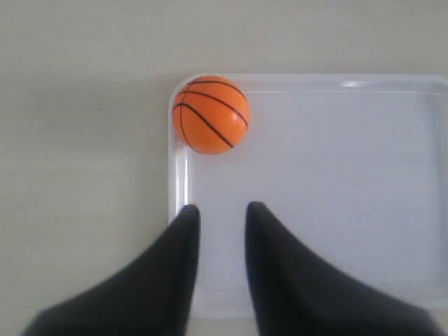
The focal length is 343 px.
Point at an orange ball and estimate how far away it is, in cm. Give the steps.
Pixel: (210, 115)
Edges: (172, 115), (250, 115)
Size in the image = 250 − 172 = 78 px
True size ≈ 5.8 cm
Depth = focal length × true size ÷ size in the image = 343 × 5.8 ÷ 78 = 25.5 cm
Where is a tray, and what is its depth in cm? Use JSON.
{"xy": [350, 175], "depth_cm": 30.2}
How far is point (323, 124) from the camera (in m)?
0.30
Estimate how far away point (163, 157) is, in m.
0.29
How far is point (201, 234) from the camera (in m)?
0.09
